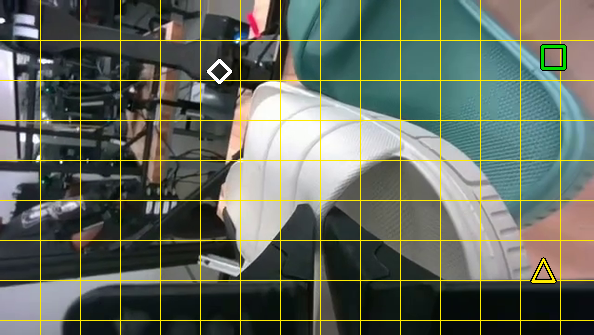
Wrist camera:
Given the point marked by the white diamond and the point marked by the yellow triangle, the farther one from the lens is the point marked by the white diamond.
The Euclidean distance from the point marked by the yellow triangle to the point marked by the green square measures 0.178 meters.
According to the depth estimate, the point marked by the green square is 0.252 meters from the camera.
